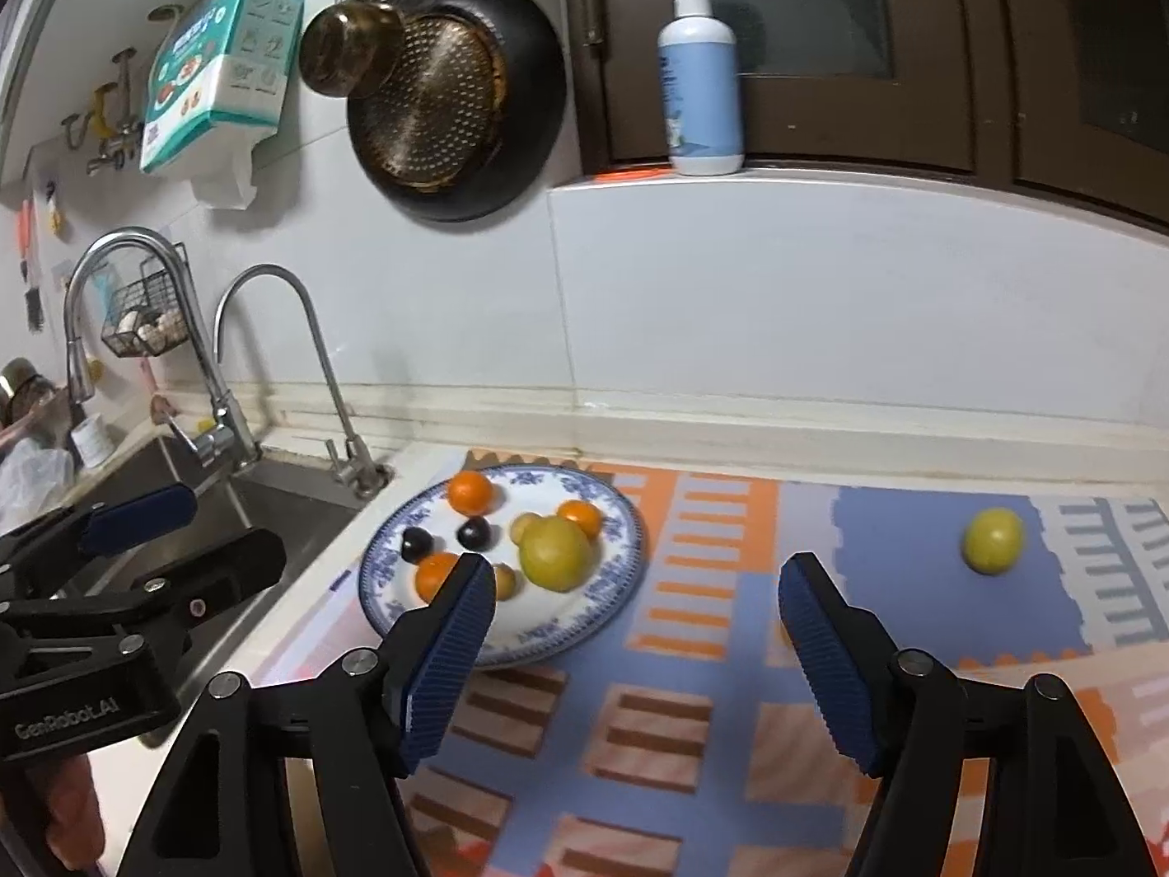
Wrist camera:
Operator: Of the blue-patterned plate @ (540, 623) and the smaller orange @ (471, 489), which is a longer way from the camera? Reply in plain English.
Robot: Of the blue-patterned plate @ (540, 623) and the smaller orange @ (471, 489), the one sitting further away is the smaller orange.
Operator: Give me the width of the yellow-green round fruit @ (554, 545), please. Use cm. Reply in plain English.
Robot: The true width of the yellow-green round fruit @ (554, 545) is 4.7 centimeters.
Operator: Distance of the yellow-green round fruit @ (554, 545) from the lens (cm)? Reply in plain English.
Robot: The estimated depth of the yellow-green round fruit @ (554, 545) from the camera is 31.6 centimeters.
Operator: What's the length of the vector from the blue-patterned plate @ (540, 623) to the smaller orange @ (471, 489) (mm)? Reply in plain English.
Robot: The blue-patterned plate @ (540, 623) and the smaller orange @ (471, 489) sit about 137 millimeters from each other.
